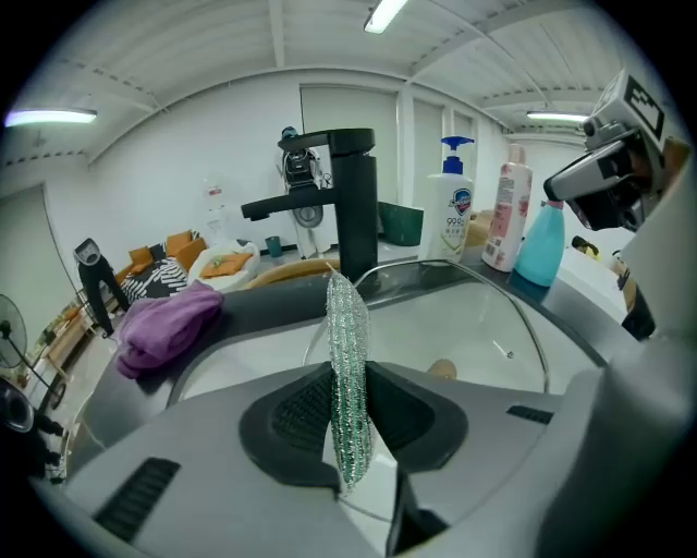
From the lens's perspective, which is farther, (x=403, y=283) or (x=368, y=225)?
(x=403, y=283)

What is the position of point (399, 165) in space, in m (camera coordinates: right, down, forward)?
(0.865, -1.976, 2.381)

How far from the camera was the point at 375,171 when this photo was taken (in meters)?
0.154

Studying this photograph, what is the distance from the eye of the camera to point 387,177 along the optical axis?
2455 millimetres

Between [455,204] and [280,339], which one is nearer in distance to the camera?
[280,339]

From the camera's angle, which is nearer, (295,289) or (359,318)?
(359,318)

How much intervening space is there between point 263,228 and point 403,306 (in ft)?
8.664

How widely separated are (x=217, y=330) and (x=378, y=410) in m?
0.197

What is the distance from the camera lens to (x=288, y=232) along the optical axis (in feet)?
8.010

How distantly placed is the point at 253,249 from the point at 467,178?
83.06 inches

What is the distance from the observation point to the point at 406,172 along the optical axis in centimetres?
239.5

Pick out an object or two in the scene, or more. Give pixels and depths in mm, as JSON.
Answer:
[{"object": "black faucet", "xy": [354, 207], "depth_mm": 163}]

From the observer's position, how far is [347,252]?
18.8 centimetres

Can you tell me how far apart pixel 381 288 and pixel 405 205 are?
298.6cm

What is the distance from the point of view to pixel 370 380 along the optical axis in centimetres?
9.2

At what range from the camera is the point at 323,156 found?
207.2 centimetres

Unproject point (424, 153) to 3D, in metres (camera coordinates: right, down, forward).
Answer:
(1.338, -2.259, 2.301)

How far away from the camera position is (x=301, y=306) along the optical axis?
19.8 cm
